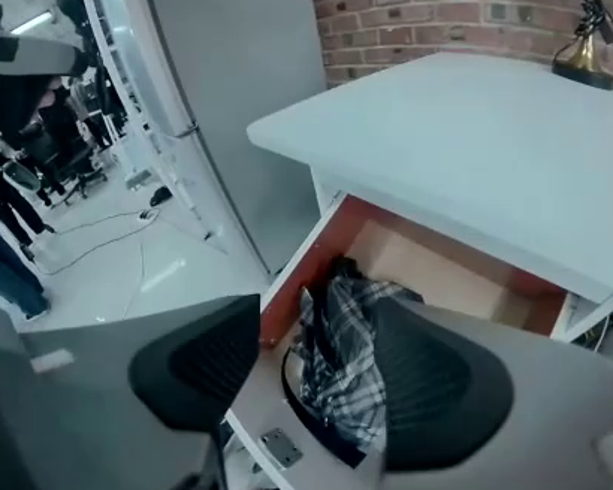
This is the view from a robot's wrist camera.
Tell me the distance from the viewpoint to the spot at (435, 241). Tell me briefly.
I'd estimate 30.7 cm.
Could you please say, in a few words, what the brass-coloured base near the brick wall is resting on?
On the white desk
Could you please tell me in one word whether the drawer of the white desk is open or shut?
Open
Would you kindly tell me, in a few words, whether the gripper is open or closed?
The gripper is open
